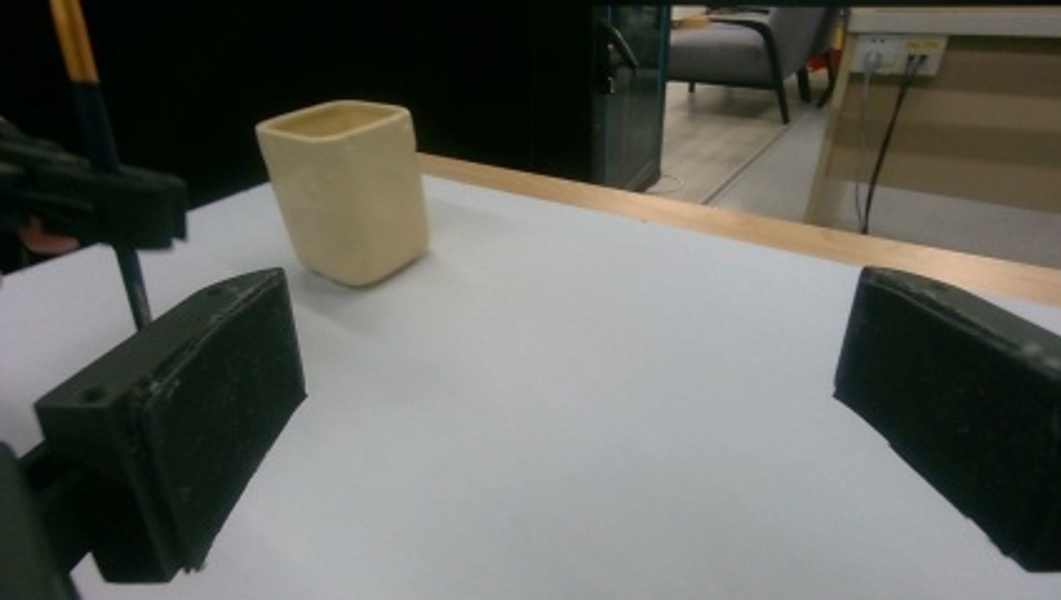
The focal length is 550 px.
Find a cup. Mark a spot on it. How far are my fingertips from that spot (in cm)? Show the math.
Where the fingertips would meet: at (572, 331), depth ≈ 11.2 cm
Cup: at (344, 188), depth ≈ 34.8 cm
Ahead = object depth - fingertip depth = 34.8 - 11.2 = 23.6 cm
Right of the fingertips ≈ -12.8 cm
Down from the fingertips ≈ -7.8 cm
Total distance = √(ahead² + right² + down²) = √(23.6² + (-12.8)² + (-7.8)²) = 28.0 cm
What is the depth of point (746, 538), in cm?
21.4
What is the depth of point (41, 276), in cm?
44.0
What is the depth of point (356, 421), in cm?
28.1
